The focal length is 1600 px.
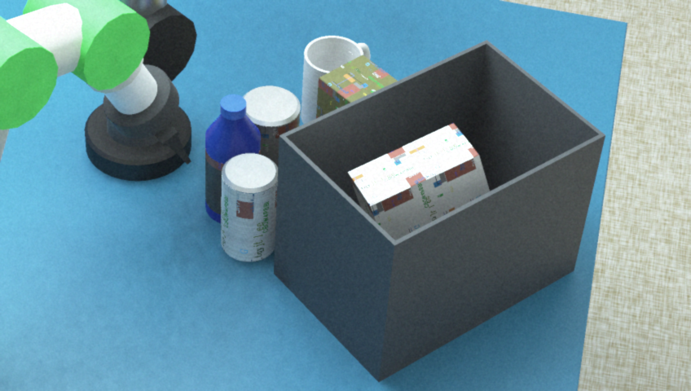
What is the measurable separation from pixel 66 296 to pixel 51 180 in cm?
19.6

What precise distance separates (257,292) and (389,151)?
226 mm

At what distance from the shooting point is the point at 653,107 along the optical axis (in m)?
3.293

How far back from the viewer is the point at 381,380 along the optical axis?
70.03 inches

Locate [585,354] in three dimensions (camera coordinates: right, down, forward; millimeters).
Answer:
(421, 279, 2802)

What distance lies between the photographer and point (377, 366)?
176.4 centimetres

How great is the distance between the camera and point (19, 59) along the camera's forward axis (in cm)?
152.0

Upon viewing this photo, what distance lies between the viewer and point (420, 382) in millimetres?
1781

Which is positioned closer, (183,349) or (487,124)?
(183,349)

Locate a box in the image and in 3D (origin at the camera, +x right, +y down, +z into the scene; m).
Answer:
(420, 182), at (0.080, -0.014, 1.712)

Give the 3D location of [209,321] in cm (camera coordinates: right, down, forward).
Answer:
(-15.5, 14.4, 182.7)

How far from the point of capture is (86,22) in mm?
1630

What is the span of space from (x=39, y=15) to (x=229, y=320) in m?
0.430

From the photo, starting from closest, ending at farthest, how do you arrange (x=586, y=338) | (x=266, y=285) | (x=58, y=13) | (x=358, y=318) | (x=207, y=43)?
(x=58, y=13) → (x=358, y=318) → (x=266, y=285) → (x=207, y=43) → (x=586, y=338)

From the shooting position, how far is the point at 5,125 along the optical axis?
1.553m

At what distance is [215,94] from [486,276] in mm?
512

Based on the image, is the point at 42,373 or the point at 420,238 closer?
the point at 420,238

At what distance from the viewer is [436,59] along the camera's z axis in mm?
2189
